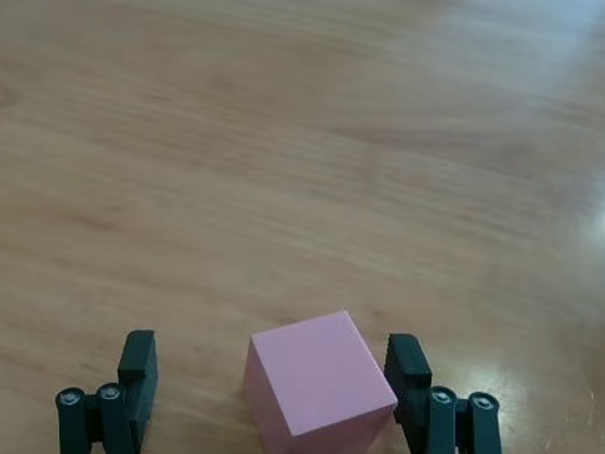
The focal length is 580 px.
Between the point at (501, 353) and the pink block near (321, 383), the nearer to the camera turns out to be the pink block near (321, 383).
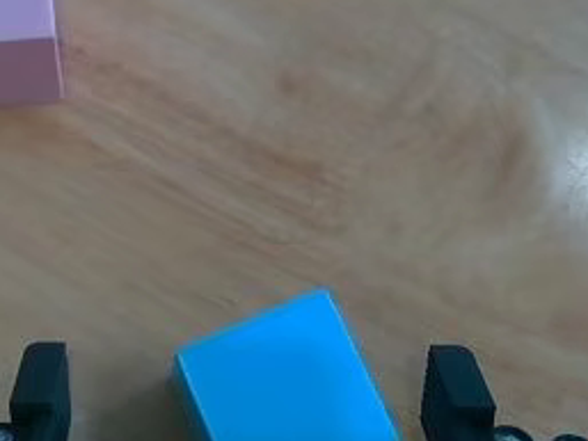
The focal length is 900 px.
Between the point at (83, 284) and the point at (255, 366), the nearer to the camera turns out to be the point at (255, 366).
